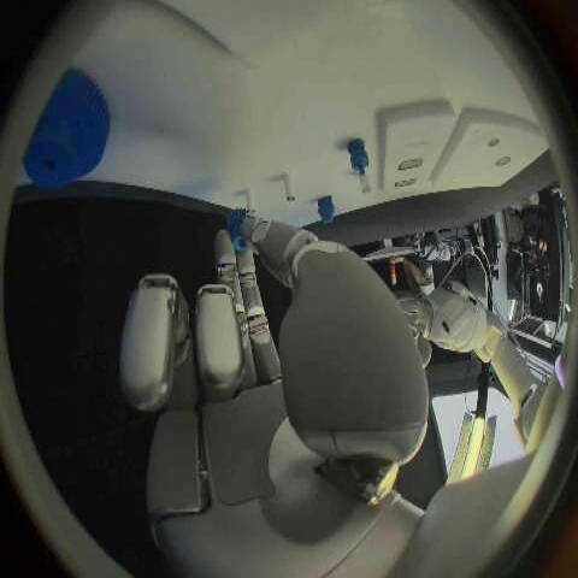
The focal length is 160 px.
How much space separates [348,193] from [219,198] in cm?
14.8

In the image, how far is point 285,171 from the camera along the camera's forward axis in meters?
0.126

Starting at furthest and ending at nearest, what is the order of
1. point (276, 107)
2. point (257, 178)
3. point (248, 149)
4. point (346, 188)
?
point (346, 188)
point (257, 178)
point (248, 149)
point (276, 107)

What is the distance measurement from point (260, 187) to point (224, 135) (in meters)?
0.067

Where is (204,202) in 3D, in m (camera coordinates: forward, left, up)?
(0.141, 0.079, 0.068)

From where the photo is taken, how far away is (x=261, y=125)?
7.7 centimetres

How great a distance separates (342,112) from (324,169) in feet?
0.190

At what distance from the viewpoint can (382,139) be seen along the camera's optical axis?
84 millimetres

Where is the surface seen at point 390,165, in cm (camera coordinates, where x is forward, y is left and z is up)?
(10.8, -9.2, 8.5)

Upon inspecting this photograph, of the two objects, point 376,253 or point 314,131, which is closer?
point 314,131

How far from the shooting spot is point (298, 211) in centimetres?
21.7

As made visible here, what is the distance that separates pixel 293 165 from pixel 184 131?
0.084m

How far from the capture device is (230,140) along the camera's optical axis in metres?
0.082

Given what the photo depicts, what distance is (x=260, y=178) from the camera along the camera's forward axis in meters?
0.130

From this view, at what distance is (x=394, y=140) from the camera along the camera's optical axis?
0.080m

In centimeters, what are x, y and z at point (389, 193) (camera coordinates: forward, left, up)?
(17.3, -13.7, 10.0)

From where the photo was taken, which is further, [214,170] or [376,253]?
[376,253]

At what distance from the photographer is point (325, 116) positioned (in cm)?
7.4

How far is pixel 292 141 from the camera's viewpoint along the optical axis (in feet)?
0.304

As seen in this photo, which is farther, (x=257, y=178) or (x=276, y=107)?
(x=257, y=178)

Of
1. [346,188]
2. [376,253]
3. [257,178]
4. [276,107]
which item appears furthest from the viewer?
[376,253]

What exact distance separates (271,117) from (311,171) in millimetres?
66

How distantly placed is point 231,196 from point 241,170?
0.038 meters
